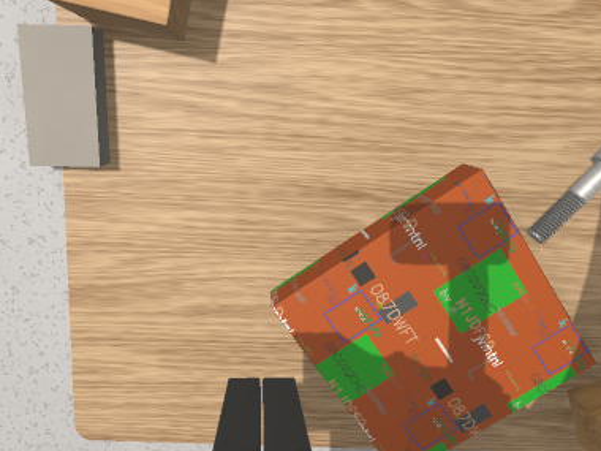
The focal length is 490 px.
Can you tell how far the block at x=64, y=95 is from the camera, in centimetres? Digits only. 19.9
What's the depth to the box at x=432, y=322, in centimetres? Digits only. 23.2
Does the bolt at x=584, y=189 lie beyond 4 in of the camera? yep
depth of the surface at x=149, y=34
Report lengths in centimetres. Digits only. 21.2
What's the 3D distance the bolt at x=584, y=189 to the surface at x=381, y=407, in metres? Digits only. 0.139
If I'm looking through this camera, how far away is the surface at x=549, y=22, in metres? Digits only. 0.227
